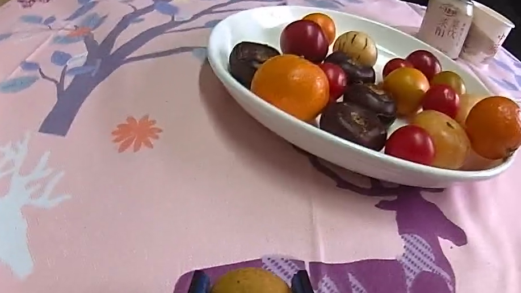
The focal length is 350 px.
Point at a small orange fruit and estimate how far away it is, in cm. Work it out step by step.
Pixel: (293, 84)
Edges: (260, 67), (327, 102)
Size in the image = √((327 − 260)² + (102 − 67)²) = 76 px
True size ≈ 4.4 cm
Depth = focal length × true size ÷ size in the image = 350 × 4.4 ÷ 76 = 20.3 cm
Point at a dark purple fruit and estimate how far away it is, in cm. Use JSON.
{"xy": [344, 120], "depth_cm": 19.1}
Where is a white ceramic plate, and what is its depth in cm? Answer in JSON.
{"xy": [255, 25], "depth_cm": 28.8}
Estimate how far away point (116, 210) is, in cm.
16.8
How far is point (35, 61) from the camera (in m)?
0.265
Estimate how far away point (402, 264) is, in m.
0.166
